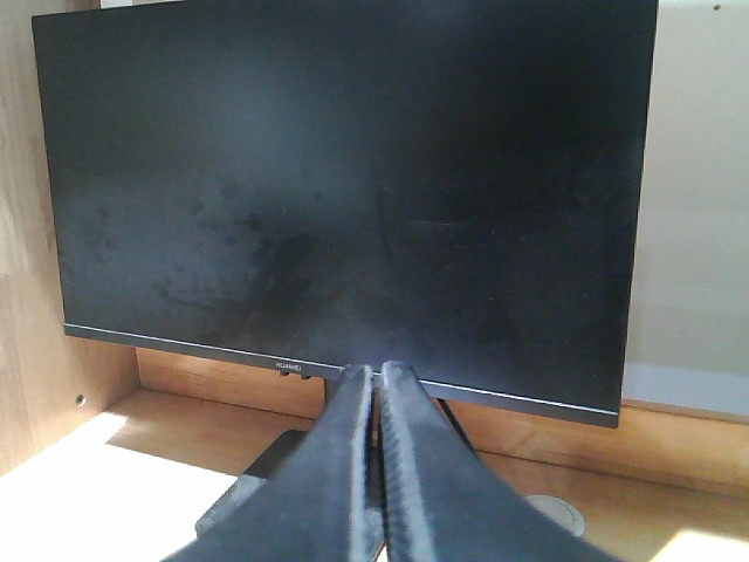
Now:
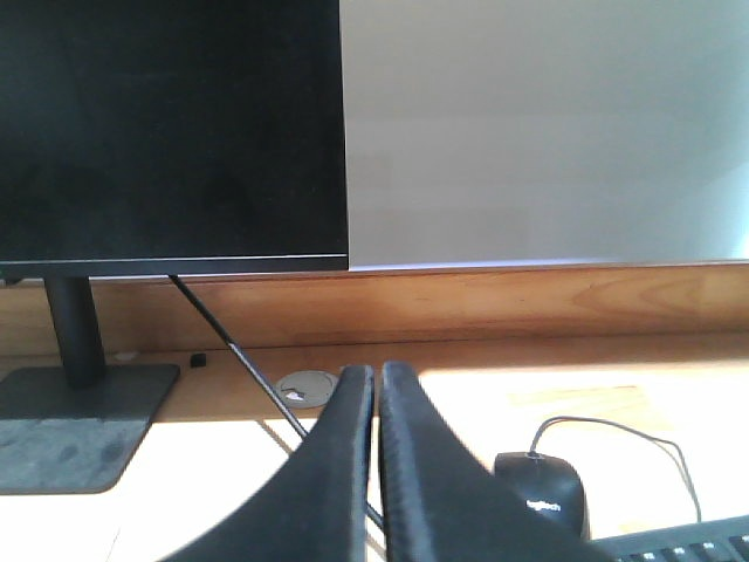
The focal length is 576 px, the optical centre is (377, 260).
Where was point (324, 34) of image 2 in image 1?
[622, 197]
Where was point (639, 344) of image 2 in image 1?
out of view
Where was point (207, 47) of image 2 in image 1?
[501, 203]
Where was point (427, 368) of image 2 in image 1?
[687, 525]
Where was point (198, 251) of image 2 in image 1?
[465, 381]
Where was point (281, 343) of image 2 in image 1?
[520, 455]
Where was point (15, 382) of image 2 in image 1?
[287, 444]
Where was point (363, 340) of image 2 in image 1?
[610, 471]
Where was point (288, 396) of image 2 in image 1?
hidden
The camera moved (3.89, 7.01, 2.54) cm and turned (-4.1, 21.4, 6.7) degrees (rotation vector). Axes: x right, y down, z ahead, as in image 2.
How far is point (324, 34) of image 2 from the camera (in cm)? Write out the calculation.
In image 1: (622, 197)
Lens distortion: small
Without the rotation = (622, 197) rotated by (4.1, -21.4, -6.7) degrees = (385, 147)
Disparity in y = 147 - 34 = 113 px
Pixels from centre = 147 - 260 = -113 px
Depth = (focal length * move down - pixels from centre * move ahead) / disparity = (576 * 7.01 - (-113) * 2.54) / 113 = (4037.76 - (-287.02)) / 113 = 4324.78 / 113 = 38.3 cm
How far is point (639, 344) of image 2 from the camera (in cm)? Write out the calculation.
In image 1: out of view, so can't triangulate
Estimated depth: about 64.0 cm
